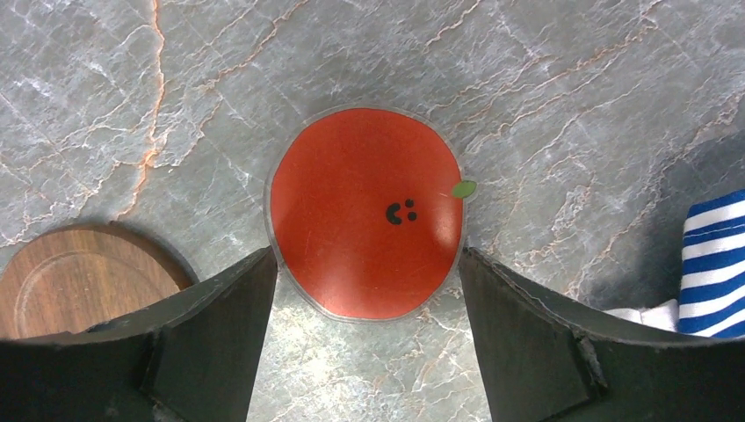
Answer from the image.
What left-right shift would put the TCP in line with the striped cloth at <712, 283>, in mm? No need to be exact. 118 millimeters right
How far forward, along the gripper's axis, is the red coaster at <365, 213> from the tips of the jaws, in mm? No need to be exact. 9 millimeters
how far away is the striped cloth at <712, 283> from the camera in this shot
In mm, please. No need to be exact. 128 millimeters
